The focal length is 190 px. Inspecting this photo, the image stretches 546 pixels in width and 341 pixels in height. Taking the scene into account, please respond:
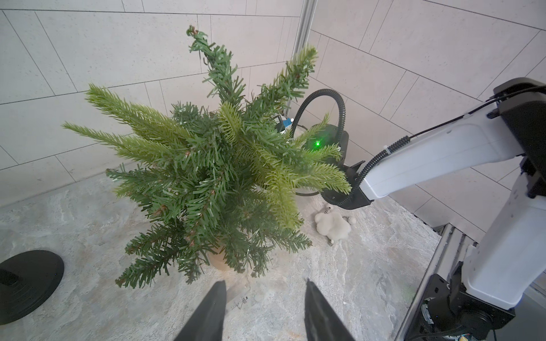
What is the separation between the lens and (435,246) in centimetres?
54.6

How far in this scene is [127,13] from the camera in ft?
1.294

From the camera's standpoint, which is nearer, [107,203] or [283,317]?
[283,317]

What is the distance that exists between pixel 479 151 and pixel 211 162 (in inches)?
12.70

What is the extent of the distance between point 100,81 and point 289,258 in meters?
0.584

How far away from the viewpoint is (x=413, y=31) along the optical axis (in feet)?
1.652

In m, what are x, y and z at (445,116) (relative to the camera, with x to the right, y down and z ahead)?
(0.492, -0.160, 0.519)

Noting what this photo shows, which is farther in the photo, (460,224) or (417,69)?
(460,224)

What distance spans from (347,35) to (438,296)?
72.5 cm

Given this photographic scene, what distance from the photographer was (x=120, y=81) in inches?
18.12

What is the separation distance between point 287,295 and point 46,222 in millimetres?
541

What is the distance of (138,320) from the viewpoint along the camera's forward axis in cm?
33.4

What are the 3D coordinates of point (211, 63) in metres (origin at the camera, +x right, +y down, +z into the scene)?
(-0.044, -0.088, 0.155)

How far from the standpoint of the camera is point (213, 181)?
19.6 cm

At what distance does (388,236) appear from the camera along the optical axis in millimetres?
539

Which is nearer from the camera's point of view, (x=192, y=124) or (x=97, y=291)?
(x=192, y=124)

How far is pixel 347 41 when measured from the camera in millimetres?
627

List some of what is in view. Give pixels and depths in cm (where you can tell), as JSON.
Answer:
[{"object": "fluffy white toy", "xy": [332, 224], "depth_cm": 49.6}, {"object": "wire", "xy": [245, 299]}]
